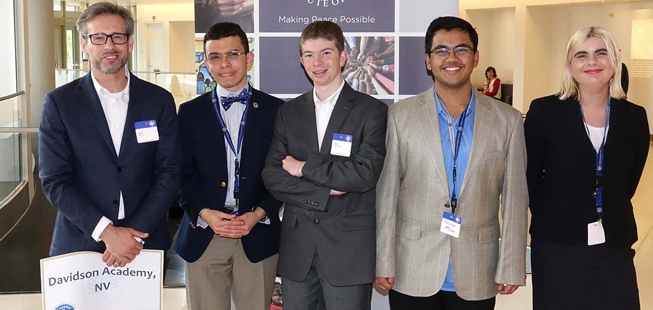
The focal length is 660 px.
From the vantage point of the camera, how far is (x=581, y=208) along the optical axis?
2853mm

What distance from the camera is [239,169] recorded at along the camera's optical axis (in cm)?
303

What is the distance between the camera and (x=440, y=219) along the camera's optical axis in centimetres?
271

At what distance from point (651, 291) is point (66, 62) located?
973 inches

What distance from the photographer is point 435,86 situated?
2838mm

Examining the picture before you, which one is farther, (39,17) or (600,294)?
(39,17)

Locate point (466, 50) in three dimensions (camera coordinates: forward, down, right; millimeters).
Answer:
(2735, -428, 575)

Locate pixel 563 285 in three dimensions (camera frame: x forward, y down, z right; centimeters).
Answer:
(294, 58, 105)

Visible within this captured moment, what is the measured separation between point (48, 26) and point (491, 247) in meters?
15.0

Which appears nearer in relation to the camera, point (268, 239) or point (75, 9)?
point (268, 239)

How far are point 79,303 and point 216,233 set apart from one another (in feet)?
2.08

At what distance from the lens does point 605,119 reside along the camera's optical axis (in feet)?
9.53

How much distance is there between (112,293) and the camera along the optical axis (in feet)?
9.20

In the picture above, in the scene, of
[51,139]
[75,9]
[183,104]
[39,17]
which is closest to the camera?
[51,139]

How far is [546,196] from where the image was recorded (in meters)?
2.92

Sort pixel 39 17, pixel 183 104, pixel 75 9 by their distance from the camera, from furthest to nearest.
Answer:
1. pixel 75 9
2. pixel 39 17
3. pixel 183 104

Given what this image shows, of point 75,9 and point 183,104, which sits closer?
point 183,104

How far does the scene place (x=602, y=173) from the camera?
2847 mm

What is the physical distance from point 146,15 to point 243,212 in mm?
26707

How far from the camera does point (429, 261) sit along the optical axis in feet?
9.00

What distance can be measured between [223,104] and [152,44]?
1049 inches

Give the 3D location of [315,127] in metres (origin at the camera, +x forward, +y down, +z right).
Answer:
(2.89, -0.12, -0.05)

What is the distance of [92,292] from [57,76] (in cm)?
1844
